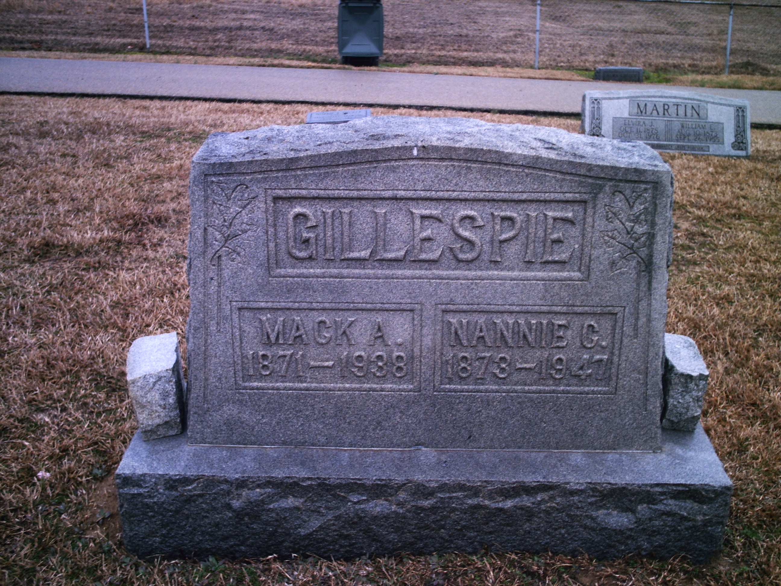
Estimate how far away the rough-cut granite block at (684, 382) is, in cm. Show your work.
Edge pixels: (687, 336), (683, 430)
Real span ≈ 33.3 cm
Apparent span = √((687 − 683)² + (430 − 336)²) = 94 px
Focal length ≈ 680 px
Distance = focal length × real span / apparent span = 680 × 33.3 / 94 = 240.9 cm
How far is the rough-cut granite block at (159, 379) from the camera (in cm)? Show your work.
Edge pixels: (146, 336), (164, 437)
Real span ≈ 35.4 cm
Apparent span = √((164 − 146)² + (437 − 336)²) = 103 px
Distance = focal length × real span / apparent span = 680 × 35.4 / 103 = 233.7 cm
